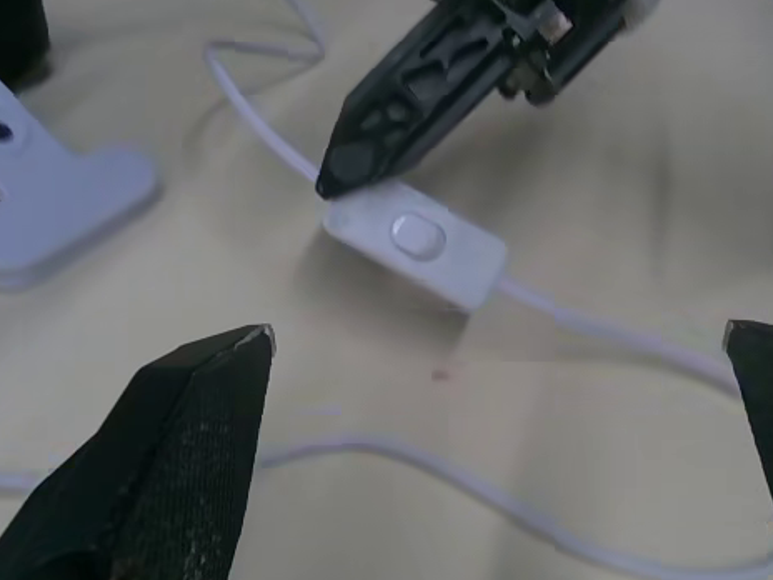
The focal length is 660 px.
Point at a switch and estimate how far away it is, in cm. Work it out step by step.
Position in the image: (420, 239)
Opposite edges: (393, 222), (441, 251)
Apparent span = sqrt((441 - 393)**2 + (251 - 222)**2) = 56 px
Real span ~ 1.8 cm
Distance from the camera = focal length * real span / apparent span = 660 * 1.8 / 56 = 21.2 cm
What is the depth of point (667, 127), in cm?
35.2
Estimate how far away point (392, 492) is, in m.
0.185
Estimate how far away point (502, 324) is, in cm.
23.4
